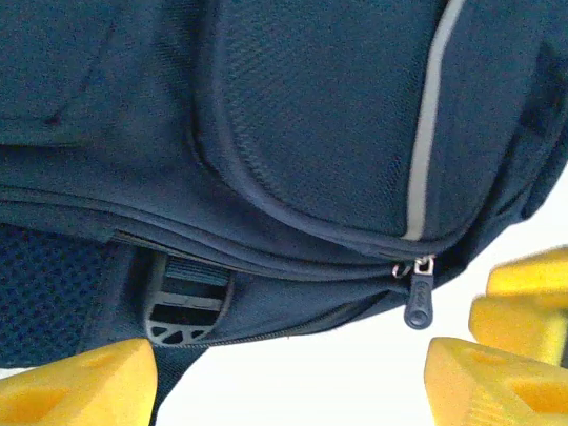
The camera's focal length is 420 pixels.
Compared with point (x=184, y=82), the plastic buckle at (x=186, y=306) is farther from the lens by 3cm.
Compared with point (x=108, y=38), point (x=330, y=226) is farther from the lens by 4cm.
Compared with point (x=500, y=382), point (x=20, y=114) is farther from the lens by 3cm.
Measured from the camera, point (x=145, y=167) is 12cm away.
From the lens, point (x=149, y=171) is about 12cm away.
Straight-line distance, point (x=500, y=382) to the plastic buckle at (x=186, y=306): 10cm.
